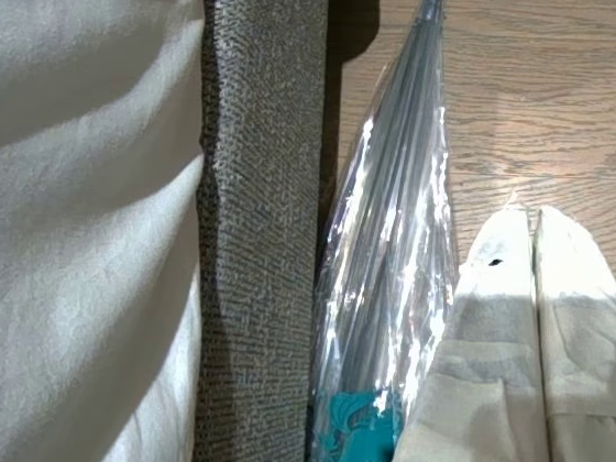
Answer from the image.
depth to the spot at pixel <360, 451>	0.539 meters
the spot at pixel <254, 227> depth estimate	0.393 meters
the spot at pixel <314, 185> minus the spot at pixel <103, 364> depth	0.276 meters
farther from viewpoint the spot at pixel <409, 240> vs the spot at pixel <175, 244>	the spot at pixel <409, 240>
sensor-to-spot at pixel <28, 107> distance	0.225 meters
the spot at pixel <28, 107> ↔ the spot at pixel <409, 240> distance	0.429 meters
